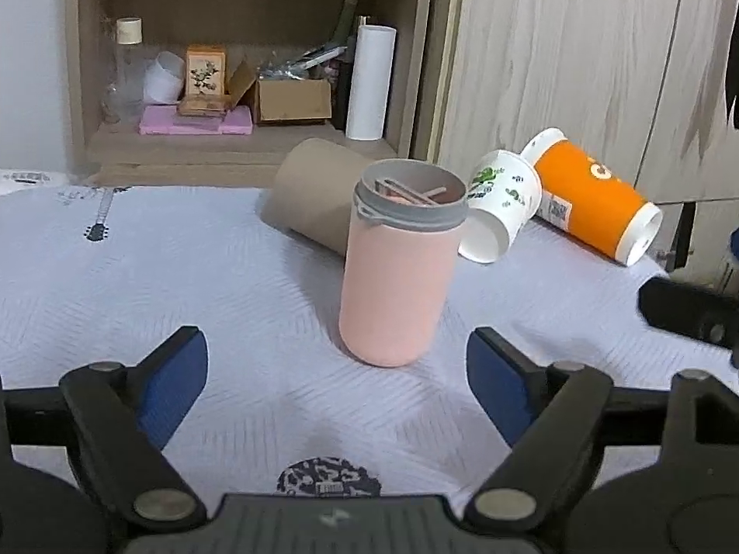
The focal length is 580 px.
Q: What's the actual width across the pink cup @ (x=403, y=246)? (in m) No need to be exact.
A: roughly 0.06 meters
